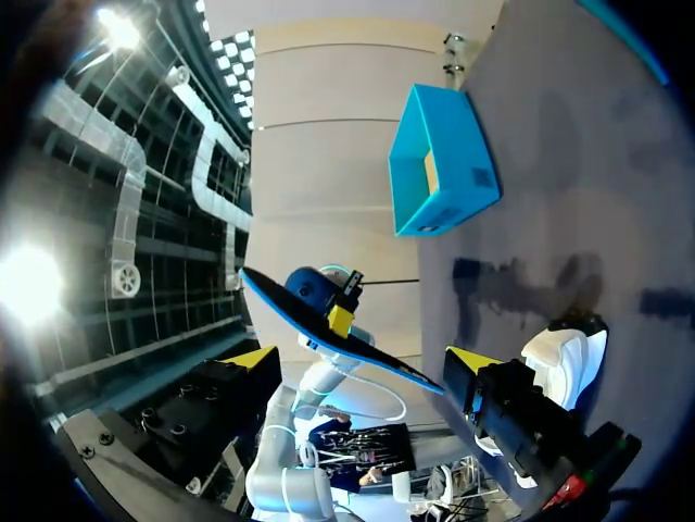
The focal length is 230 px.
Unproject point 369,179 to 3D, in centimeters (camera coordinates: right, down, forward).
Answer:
(5.6, -73.4, 182.4)

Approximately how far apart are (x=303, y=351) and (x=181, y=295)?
3.866 metres

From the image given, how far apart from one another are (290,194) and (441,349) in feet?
5.448

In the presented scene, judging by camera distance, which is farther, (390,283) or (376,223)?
(376,223)

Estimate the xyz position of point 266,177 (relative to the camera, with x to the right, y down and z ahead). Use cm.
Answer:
(-82.8, -76.9, 173.4)

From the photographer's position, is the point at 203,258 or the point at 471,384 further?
the point at 203,258

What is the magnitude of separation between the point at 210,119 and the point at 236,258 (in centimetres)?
379.8

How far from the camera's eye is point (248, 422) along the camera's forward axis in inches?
2.67

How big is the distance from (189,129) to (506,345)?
569.8 cm

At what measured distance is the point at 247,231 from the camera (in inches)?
229.90

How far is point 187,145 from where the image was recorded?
3.228 meters

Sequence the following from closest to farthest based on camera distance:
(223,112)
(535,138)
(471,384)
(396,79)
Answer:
1. (471,384)
2. (535,138)
3. (396,79)
4. (223,112)

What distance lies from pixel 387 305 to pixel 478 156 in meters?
1.457

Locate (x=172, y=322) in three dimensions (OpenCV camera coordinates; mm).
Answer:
(-3961, 1139, 3415)

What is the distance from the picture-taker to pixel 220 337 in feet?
16.115

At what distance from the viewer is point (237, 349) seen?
5201mm

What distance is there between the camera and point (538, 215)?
285mm

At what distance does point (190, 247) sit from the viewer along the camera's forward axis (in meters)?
3.981

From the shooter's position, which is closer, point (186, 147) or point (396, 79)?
point (396, 79)

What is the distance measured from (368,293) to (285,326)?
0.745 meters

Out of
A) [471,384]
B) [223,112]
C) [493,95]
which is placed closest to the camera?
[471,384]

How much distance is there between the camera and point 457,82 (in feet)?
4.834

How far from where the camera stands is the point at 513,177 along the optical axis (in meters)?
0.332
